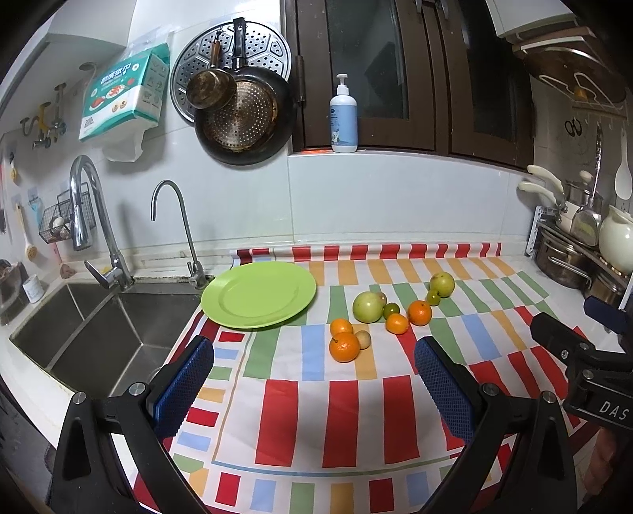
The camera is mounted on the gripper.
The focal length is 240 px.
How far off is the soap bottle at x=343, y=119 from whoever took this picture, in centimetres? That's 44.7 cm.
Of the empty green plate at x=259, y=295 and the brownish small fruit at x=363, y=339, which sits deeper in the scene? The farther one is the empty green plate.
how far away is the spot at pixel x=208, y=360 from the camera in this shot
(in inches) 3.9 in or so.
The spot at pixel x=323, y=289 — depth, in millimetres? Around 470 mm.
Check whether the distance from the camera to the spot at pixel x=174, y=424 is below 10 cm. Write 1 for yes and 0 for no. 1
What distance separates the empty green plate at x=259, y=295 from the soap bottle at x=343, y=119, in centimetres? 40.7 cm
